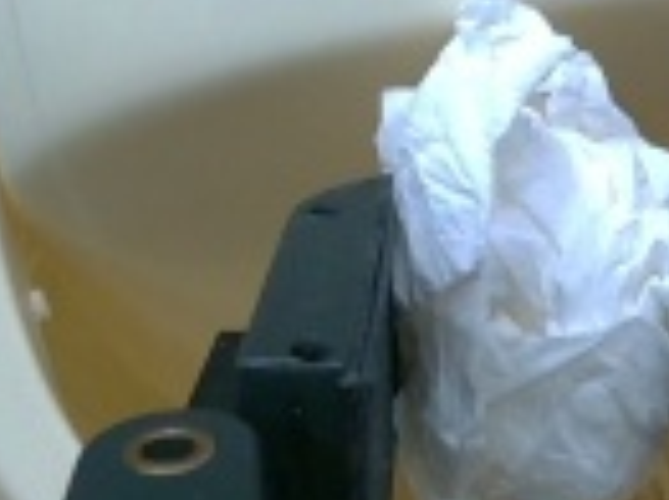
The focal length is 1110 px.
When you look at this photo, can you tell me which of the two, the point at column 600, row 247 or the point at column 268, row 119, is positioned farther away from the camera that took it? It's the point at column 268, row 119.
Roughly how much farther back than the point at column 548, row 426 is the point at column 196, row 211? By about 3.6 centimeters.
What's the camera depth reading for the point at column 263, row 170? Estimated at 11.4 centimeters.
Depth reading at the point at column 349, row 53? Depth: 10.7 centimeters.
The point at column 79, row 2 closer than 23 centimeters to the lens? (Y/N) Y.
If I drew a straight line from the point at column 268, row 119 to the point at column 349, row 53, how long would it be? Looks like 1.7 centimeters.
